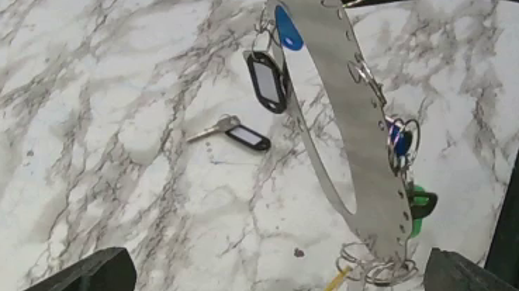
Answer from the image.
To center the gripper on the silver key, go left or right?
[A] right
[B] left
[B]
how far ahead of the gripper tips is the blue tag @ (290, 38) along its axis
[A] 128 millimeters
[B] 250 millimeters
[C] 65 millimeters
[A]
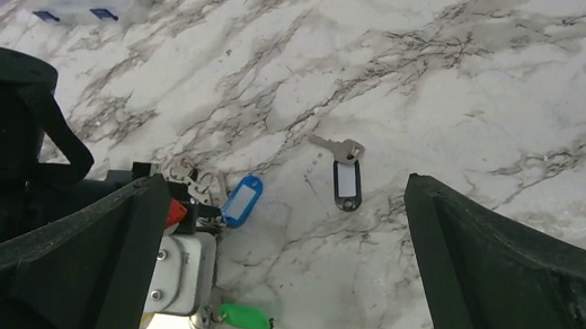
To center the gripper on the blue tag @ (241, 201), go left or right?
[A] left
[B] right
[A]
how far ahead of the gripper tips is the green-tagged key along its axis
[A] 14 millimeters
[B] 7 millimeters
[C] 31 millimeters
[C]
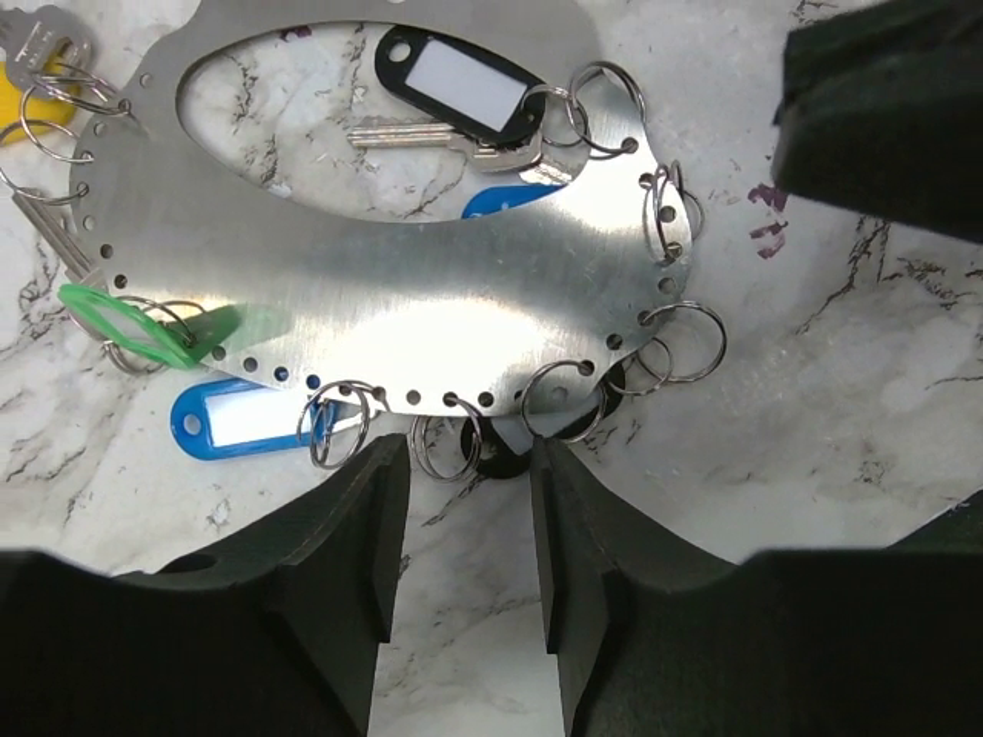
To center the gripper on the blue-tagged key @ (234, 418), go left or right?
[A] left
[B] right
[A]
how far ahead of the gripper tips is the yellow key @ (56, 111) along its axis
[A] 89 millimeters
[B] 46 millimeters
[A]
